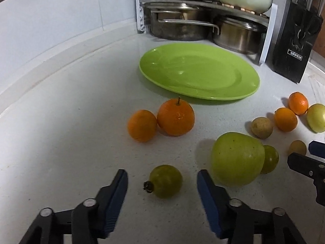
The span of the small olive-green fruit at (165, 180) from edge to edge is 2.9 cm.
